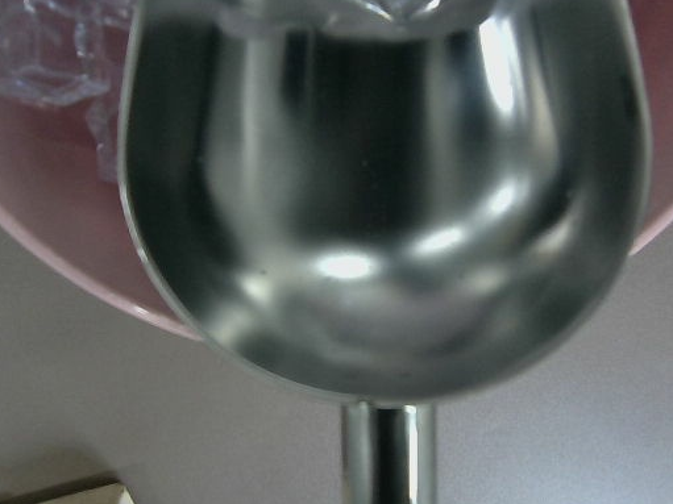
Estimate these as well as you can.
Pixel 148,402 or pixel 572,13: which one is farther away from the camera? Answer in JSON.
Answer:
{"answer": "pixel 148,402"}
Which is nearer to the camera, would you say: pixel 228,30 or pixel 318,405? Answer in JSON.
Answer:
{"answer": "pixel 228,30"}
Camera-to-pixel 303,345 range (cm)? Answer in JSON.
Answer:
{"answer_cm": 12.0}
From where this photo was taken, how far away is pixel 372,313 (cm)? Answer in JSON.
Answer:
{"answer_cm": 12.5}
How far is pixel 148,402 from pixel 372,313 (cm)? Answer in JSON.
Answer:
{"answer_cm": 17.7}
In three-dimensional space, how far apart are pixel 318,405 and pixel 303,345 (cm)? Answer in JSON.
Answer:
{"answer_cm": 16.2}
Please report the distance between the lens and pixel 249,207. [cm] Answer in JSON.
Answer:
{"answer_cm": 13.0}
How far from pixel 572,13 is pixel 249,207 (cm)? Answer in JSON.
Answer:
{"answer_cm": 8.2}
